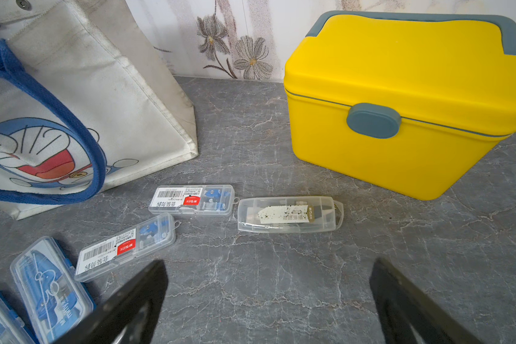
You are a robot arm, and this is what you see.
If a curtain were drawn across the photo starting from the left edge, would the canvas bag near (110, 83) be hidden before the centre is? -> yes
After a vertical flip (top swapped with bottom), which half of the image would the yellow lidded box near (404, 99) be in, right or left? -> right
